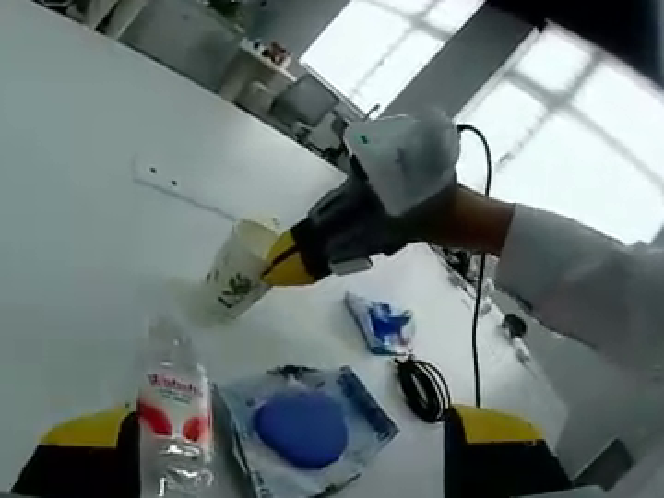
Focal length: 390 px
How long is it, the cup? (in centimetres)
10.3cm
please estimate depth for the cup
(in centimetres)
35.9cm
